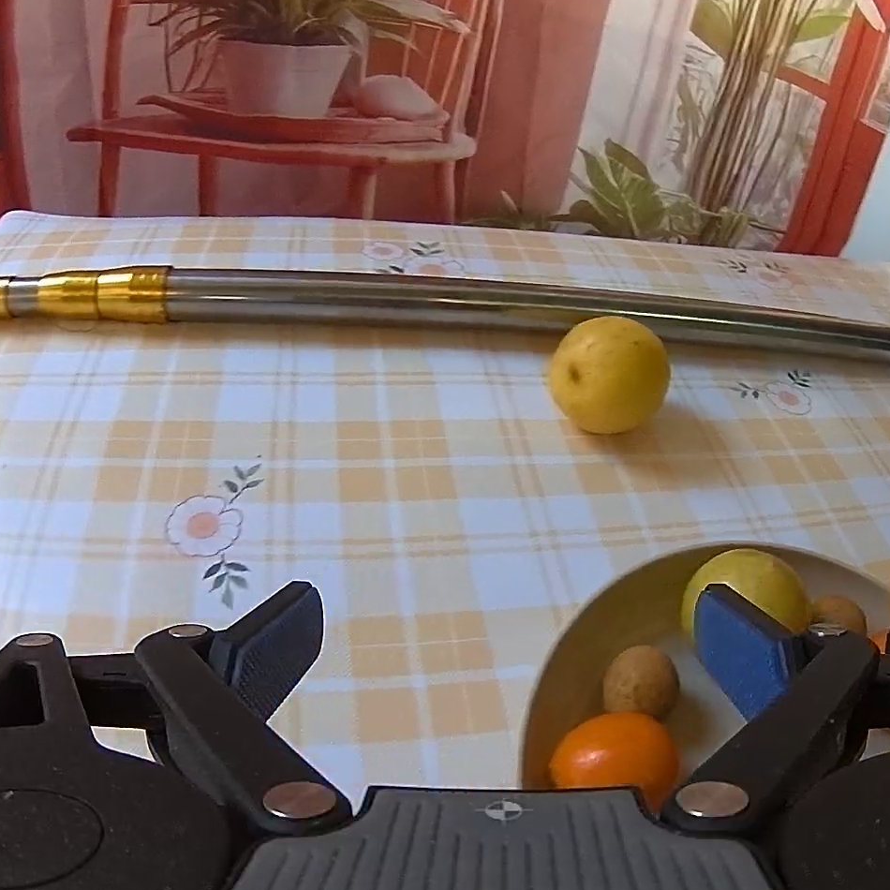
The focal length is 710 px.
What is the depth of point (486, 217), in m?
0.80
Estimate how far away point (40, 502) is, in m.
0.25
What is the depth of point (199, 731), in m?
0.07
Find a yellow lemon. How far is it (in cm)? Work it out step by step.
Position in the image: (609, 371)
Edge pixels: (567, 417), (652, 332)
Size in pixels = √((652 − 567)² + (417 − 332)²) = 120 px
Real size ≈ 5.5 cm
Distance = focal length × real size / size in pixels = 710 × 5.5 / 120 = 32.5 cm
